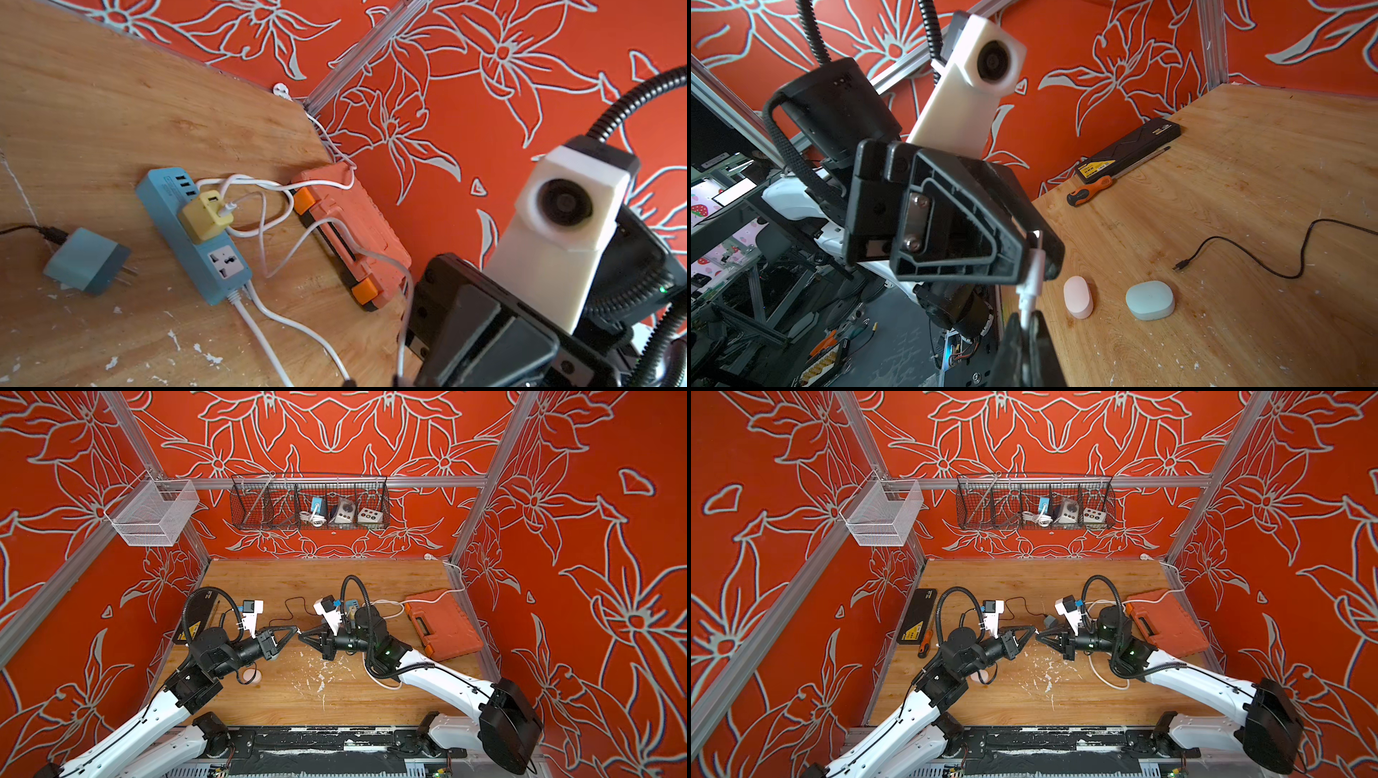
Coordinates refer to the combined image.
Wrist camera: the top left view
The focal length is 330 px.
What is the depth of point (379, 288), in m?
0.581
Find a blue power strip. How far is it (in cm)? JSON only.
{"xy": [197, 248], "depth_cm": 36.9}
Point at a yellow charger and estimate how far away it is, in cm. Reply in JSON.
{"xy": [204, 217], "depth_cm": 35.5}
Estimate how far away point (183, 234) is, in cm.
36.9
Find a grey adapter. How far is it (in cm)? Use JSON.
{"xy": [86, 261], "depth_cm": 28.3}
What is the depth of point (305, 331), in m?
0.457
